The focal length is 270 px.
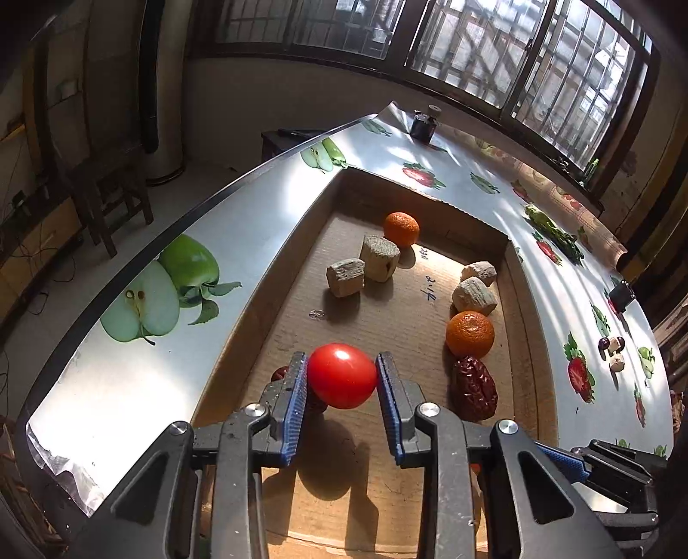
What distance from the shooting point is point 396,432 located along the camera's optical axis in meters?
0.072

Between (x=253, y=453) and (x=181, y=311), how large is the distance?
0.119 metres

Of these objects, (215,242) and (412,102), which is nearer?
(215,242)

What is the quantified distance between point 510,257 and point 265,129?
60.35 inches

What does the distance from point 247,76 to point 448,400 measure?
170.9cm

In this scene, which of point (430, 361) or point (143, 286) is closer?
point (143, 286)

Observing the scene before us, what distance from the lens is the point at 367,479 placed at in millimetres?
116

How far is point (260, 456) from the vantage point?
0.065m

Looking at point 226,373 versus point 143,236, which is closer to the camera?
point 226,373

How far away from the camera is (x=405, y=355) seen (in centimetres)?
17.1

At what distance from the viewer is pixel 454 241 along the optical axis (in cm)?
27.6

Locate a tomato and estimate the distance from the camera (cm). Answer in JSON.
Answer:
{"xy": [342, 376], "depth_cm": 10.4}

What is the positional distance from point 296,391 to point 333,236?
165 mm

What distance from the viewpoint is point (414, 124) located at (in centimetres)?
53.1

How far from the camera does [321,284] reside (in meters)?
0.193

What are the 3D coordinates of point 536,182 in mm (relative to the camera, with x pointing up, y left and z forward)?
(294, -532, 538)

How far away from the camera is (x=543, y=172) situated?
3.139ft

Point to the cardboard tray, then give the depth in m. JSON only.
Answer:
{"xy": [274, 274], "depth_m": 0.152}

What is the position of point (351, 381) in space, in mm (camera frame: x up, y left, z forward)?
(-38, -4, 104)
